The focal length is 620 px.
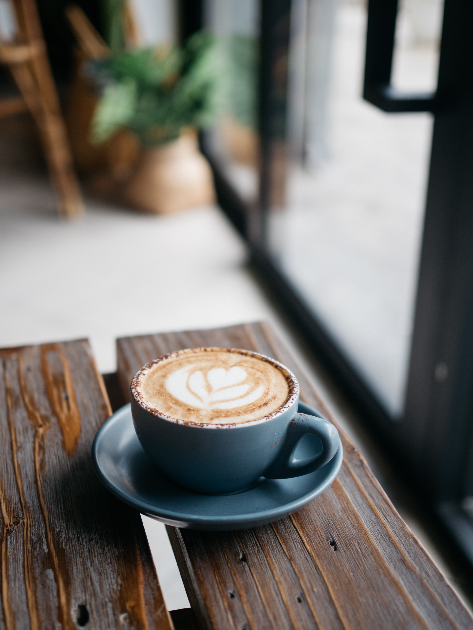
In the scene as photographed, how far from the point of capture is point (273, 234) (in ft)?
6.83

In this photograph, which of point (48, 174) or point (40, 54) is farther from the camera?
point (48, 174)

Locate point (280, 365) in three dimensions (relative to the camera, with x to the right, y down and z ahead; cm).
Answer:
(4, 4, 54)

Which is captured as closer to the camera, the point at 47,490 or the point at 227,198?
the point at 47,490

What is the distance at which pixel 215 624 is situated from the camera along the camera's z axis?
41 cm

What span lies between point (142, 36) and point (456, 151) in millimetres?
2345

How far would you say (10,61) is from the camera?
2369mm

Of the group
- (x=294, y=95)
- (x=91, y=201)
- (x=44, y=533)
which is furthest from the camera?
(x=91, y=201)

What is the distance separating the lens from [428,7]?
1.07 m

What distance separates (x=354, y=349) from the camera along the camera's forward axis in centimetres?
156

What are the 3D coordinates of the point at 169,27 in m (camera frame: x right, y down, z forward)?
(-0.32, -1.35, 2.91)

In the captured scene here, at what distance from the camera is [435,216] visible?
986 millimetres

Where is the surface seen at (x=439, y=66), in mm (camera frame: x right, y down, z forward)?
(302, -370, 923)

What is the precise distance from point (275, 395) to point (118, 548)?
0.55 feet

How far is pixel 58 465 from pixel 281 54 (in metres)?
1.58

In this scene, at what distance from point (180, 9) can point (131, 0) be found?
22 cm

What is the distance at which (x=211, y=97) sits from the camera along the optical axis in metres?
2.45

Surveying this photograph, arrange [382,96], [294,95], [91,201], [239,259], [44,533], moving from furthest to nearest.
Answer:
[91,201] → [239,259] → [294,95] → [382,96] → [44,533]

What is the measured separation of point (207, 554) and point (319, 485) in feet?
0.34

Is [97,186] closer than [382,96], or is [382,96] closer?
[382,96]

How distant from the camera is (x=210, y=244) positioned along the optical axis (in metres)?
2.33

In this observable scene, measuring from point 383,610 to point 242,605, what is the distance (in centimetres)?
10

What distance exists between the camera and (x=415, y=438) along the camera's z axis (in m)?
1.15
